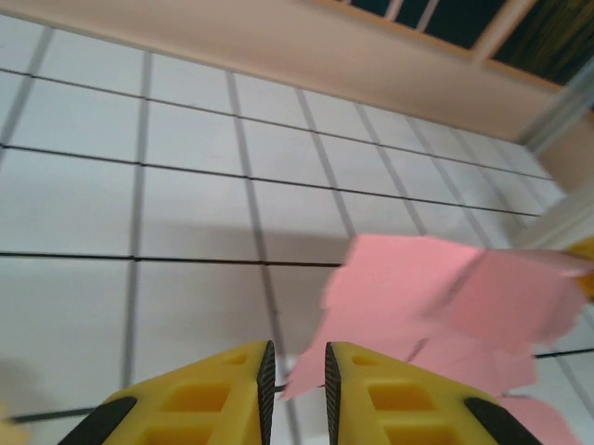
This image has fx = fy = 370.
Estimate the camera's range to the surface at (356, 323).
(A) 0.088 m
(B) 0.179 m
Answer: (B)
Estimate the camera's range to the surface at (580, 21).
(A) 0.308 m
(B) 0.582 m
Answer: (B)
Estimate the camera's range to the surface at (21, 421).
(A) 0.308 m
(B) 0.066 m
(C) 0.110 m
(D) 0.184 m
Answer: (D)
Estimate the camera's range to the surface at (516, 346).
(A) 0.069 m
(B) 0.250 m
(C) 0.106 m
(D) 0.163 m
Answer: (D)
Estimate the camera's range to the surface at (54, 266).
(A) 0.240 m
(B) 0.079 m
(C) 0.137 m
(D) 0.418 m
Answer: (A)
